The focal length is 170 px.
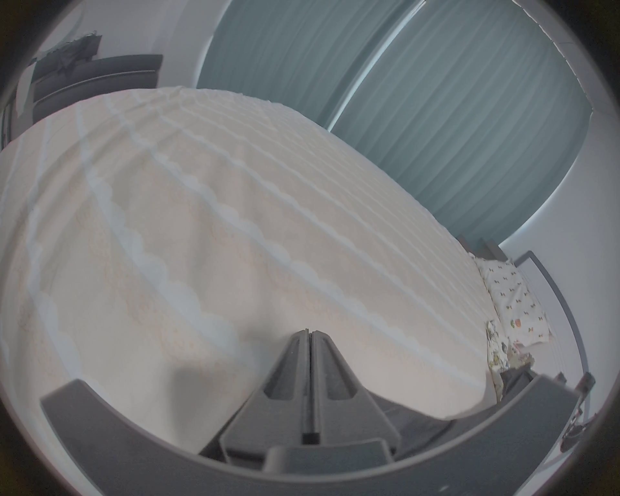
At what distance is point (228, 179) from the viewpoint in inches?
6.46

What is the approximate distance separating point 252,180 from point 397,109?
128.7 centimetres

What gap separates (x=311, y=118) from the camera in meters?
1.081

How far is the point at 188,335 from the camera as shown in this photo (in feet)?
0.235

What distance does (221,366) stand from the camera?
71mm

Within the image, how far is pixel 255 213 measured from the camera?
15.3 cm

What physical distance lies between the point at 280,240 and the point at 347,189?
229mm

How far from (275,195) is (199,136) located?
160 millimetres

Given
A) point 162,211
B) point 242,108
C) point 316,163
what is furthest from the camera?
point 242,108

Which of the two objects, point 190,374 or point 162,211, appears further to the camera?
point 162,211

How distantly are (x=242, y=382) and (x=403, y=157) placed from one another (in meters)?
1.413

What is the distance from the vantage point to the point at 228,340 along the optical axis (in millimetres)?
82

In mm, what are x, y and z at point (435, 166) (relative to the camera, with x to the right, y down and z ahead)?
(924, -598, 973)

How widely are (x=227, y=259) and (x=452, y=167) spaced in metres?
1.497

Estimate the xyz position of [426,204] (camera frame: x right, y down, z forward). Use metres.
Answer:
(0.935, -0.351, 1.156)

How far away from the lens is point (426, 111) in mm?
787

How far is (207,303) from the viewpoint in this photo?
3.45 inches

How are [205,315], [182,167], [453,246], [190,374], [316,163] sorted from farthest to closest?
[453,246] > [316,163] > [182,167] > [205,315] > [190,374]

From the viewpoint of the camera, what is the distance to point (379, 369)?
4.45 inches

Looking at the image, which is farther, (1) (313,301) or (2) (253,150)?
(2) (253,150)

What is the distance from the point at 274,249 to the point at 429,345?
0.215 m

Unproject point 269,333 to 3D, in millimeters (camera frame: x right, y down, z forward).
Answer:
(-25, 53, 96)
